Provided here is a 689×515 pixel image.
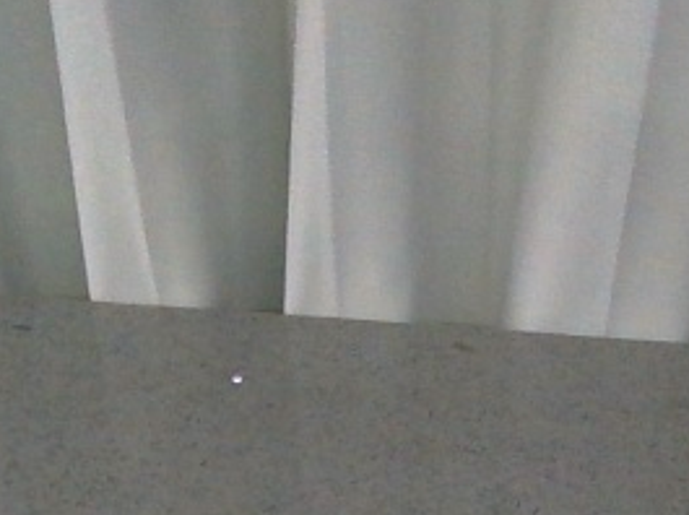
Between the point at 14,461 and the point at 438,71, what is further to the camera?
the point at 438,71

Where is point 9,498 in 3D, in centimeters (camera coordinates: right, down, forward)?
(-16.6, 12.0, 51.9)

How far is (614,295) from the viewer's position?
651 mm

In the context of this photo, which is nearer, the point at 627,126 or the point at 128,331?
the point at 627,126

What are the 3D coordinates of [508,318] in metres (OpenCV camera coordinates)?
(0.109, 0.041, 0.681)

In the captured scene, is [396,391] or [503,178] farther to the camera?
[503,178]

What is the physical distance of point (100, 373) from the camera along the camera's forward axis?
2.052ft

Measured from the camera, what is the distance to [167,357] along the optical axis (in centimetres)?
64.0

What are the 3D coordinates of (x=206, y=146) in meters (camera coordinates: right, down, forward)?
(-0.084, -0.067, 0.664)

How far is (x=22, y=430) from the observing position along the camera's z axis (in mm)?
573

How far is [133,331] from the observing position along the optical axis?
0.67m

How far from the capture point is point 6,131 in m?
0.69

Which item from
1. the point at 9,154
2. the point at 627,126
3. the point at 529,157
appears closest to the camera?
the point at 627,126

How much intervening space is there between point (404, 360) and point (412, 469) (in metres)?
0.11

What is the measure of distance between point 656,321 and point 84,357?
14.15 inches

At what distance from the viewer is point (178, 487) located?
526 mm

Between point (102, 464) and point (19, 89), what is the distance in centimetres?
25.8

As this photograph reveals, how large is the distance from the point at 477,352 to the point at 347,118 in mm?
164

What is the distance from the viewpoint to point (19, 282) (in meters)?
0.74

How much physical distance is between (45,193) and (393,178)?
23.7 cm

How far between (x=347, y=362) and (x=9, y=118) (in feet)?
0.87

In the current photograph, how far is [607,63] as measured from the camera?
0.58 meters

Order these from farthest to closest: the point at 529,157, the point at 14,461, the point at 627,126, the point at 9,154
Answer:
1. the point at 9,154
2. the point at 529,157
3. the point at 627,126
4. the point at 14,461
